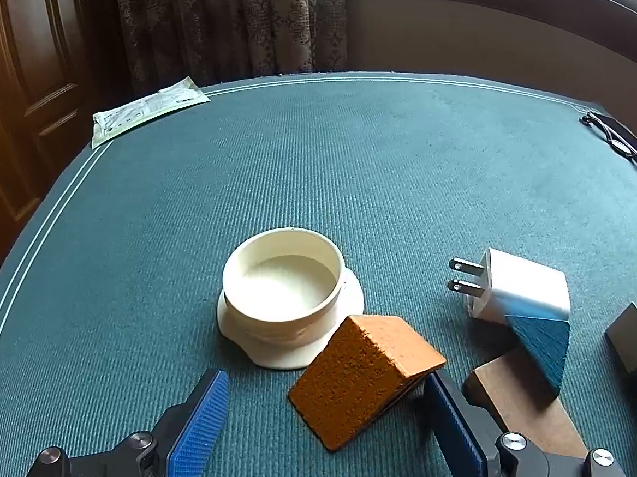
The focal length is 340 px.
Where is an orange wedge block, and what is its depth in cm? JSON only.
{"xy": [362, 378], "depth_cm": 10.3}
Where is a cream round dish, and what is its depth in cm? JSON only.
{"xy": [285, 296], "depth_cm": 14.0}
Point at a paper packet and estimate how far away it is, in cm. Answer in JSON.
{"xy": [143, 108], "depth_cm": 32.0}
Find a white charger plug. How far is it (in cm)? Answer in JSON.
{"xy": [515, 290], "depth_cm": 12.3}
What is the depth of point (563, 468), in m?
0.06
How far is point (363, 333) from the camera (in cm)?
10.5
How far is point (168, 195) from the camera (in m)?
0.21
